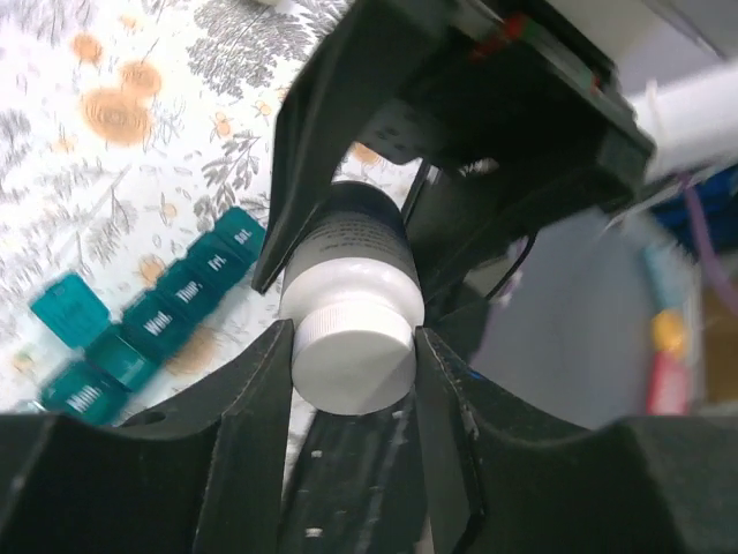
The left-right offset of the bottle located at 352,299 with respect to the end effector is 1 mm to the left.
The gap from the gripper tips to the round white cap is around 20 mm.
